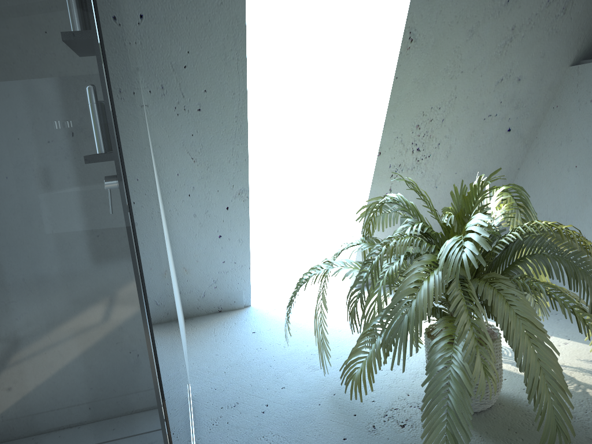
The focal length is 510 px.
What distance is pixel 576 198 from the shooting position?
259cm

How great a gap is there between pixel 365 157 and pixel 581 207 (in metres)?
1.11

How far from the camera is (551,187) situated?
2.76 m

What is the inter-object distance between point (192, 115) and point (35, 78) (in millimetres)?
1455

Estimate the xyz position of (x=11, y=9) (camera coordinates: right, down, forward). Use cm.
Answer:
(-39, -29, 70)

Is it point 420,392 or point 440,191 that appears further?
point 440,191

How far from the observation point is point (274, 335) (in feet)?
9.06

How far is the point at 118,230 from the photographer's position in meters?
0.83

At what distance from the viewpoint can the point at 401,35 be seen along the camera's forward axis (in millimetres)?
2157

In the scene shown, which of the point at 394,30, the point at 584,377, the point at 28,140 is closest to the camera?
the point at 28,140

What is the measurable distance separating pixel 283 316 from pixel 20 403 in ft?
7.68

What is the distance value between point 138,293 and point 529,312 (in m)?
1.15

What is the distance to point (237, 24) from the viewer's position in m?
1.93

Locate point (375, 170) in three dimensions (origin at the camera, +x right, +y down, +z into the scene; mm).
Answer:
(415, -270, 2678)

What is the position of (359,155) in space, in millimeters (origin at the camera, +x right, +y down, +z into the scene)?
(355, -368, 2849)

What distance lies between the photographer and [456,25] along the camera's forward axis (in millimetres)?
2176

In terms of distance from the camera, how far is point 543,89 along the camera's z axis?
2578 millimetres

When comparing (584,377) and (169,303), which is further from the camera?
(584,377)

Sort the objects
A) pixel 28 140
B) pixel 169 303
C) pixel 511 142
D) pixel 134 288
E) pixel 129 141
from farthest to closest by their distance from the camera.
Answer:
pixel 511 142 → pixel 169 303 → pixel 129 141 → pixel 134 288 → pixel 28 140

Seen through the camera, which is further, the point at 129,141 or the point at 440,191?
the point at 440,191

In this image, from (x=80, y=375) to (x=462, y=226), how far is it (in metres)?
1.34

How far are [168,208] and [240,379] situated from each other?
88 centimetres

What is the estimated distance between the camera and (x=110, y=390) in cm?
83
